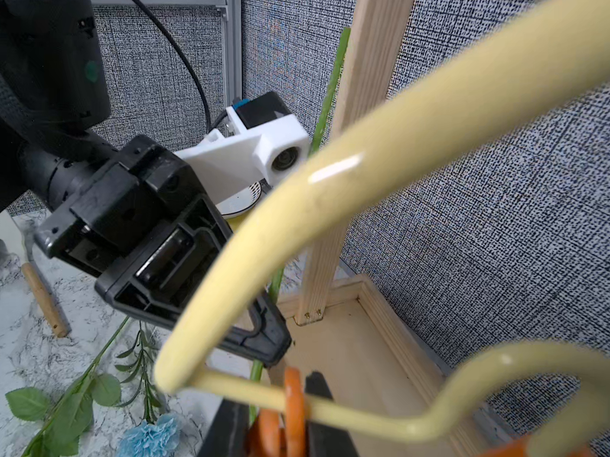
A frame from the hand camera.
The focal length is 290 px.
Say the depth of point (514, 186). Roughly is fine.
about 38 centimeters
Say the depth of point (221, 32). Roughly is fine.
about 72 centimeters
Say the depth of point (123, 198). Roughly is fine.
about 12 centimeters
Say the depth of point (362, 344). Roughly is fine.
about 49 centimeters
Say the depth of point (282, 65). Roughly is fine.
about 65 centimeters
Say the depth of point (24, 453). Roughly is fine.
about 30 centimeters
